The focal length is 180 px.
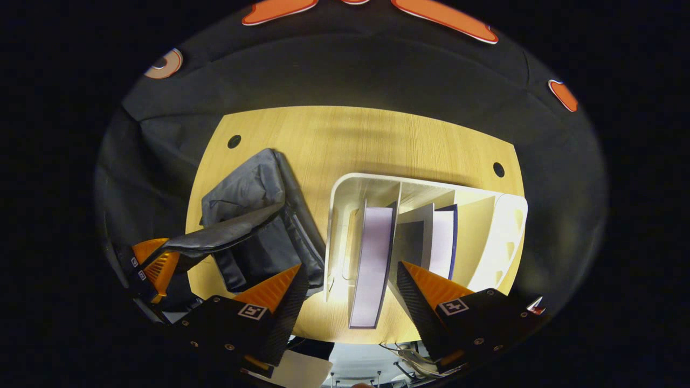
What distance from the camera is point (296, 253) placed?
0.351m

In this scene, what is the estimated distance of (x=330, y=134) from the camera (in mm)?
464

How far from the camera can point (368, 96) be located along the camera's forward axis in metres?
0.410

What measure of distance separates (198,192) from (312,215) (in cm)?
47.1

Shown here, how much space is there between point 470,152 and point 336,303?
0.609 metres

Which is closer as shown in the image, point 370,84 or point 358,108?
point 370,84

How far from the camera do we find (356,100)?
0.441 metres

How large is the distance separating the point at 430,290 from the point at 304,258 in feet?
0.986

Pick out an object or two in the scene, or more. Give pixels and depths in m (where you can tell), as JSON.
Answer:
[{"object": "schoolbag", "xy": [254, 209]}, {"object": "bookshelf", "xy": [345, 184]}, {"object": "table", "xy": [366, 135], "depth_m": 0.453}, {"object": "thick book", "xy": [372, 254], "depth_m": 0.167}]

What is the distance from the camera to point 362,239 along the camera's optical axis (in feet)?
0.559

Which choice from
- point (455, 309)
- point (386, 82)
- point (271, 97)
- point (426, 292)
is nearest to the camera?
point (455, 309)

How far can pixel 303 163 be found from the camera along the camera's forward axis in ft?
1.453

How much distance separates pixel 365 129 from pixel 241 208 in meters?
0.409

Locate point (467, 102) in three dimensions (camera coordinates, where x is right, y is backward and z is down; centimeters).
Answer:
(33.0, -30.8, -29.8)

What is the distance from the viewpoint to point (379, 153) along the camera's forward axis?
432 mm

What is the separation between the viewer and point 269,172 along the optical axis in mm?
379

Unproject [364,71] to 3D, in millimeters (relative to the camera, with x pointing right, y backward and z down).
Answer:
(42, -295, -336)

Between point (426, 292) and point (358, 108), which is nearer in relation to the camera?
point (426, 292)
